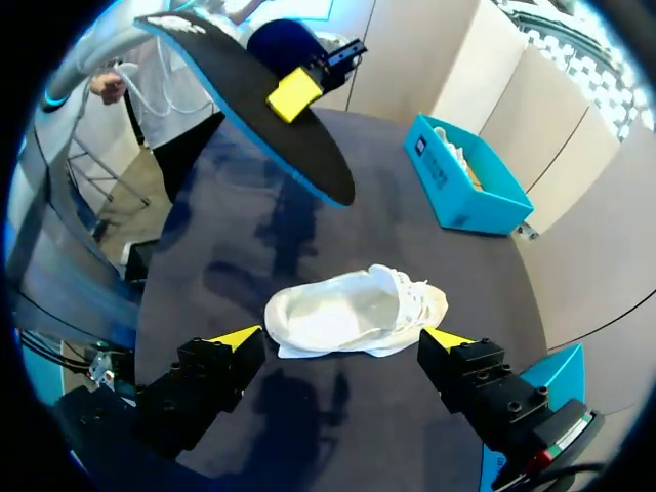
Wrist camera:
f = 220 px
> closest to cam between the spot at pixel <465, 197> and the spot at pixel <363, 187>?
spot at pixel <465, 197>
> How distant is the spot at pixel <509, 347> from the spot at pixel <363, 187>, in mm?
536
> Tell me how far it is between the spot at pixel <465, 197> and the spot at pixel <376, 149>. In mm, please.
338
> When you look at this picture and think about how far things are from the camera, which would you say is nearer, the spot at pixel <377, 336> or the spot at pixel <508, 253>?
spot at pixel <377, 336>
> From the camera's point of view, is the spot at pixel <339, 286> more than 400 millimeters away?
no
